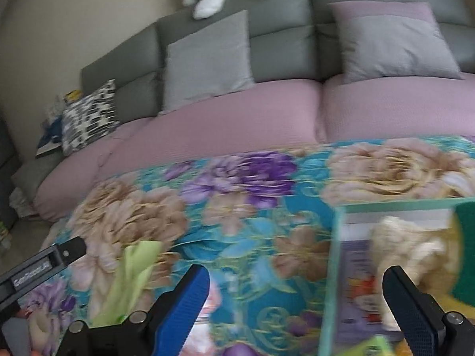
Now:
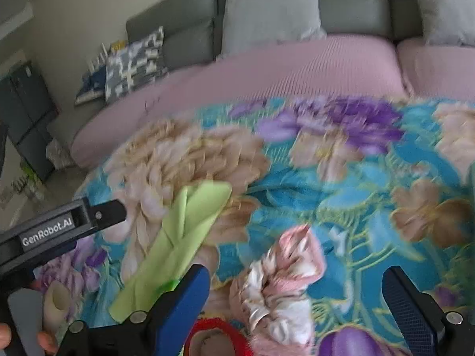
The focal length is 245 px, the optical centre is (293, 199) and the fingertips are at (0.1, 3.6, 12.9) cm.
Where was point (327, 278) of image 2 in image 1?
[223, 308]
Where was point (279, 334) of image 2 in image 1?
[189, 347]
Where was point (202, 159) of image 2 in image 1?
[141, 220]
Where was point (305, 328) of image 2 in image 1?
[204, 342]
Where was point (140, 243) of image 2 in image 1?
[100, 290]
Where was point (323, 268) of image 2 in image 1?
[218, 301]
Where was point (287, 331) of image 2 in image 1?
[193, 345]
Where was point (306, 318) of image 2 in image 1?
[204, 335]
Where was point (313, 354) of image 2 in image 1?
out of view
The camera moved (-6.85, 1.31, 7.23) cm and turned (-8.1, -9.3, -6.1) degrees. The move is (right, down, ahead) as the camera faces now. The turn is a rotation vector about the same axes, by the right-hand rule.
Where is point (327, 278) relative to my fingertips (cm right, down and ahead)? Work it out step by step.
Match in image 1: (223, 308)
Lens distortion: too large to triangulate
Estimated depth ≈ 17.5 cm
Right of the camera ≈ 2.6 cm
Down from the camera ≈ 5.9 cm
From the fingertips = (right, down, depth) − fingertips = (2.6, 5.9, 17.5) − (0.1, 3.6, 12.9) = (2.5, 2.3, 4.6) cm
Between the fingers? no
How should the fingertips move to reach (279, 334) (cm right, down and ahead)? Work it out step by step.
Match in image 1: (189, 347)
Lens distortion: too large to triangulate
Estimated depth ≈ 13.1 cm
Right of the camera ≈ -0.9 cm
Down from the camera ≈ 8.1 cm
From the fingertips = (right, down, depth) − fingertips = (-0.9, 8.1, 13.1) − (0.1, 3.6, 12.9) = (-1.0, 4.5, 0.2) cm
Between the fingers? no
